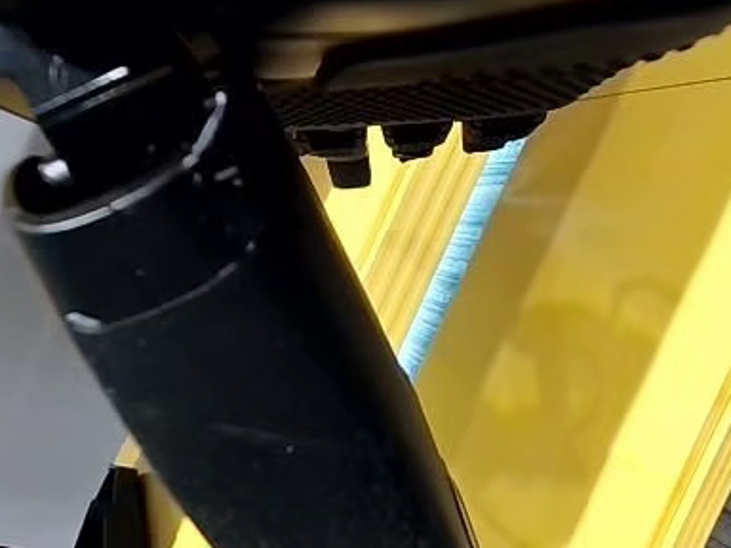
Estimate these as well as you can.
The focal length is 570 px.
**Question:** Depth reading at the surface at 202,339?
**Answer:** Around 6.3 cm

**Question:** Is the separation between the surface at 256,531 and the camera under 17 cm?
**Answer:** Yes

**Question:** Estimate the distance from the camera to the surface at 469,80.
**Answer:** Around 7.2 cm

